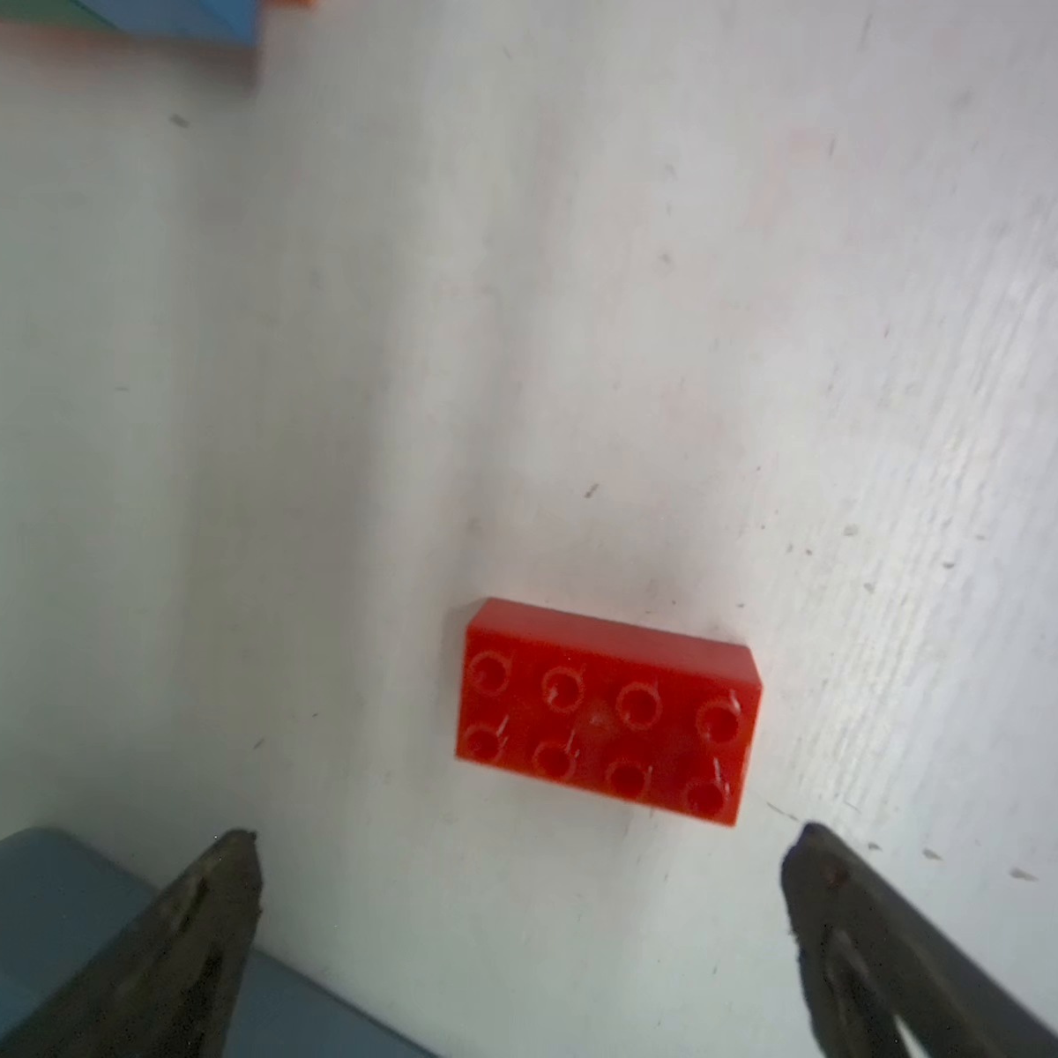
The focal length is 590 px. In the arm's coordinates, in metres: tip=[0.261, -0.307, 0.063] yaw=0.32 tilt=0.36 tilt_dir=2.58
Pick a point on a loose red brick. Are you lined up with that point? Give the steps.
Loose red brick: at (608, 710)
Going straight down, the gripper lands at: (567, 735)
Error right in the image: about 0.008 m
Error up in the image: about 0.006 m
Image right, in the arm's axes = (cos(yaw), sin(yaw)) = (cos(0.32), sin(0.32)) = (0.949, 0.315)
Image up, in the arm's axes = (-sin(yaw), cos(yaw)) = (-0.315, 0.949)
Move = error right * image right + error up * image up = 0.008 * (0.949, 0.315) + 0.006 * (-0.315, 0.949) = (0.006, 0.008) m
New position = tip + move = (0.261, -0.307) + (0.006, 0.008) = (0.267, -0.299) m
Distance to move = sqrt(0.006^2 + 0.008^2) = 0.010 m
Lined up (within 0.02 m)? 0.010 < 0.02, so yes
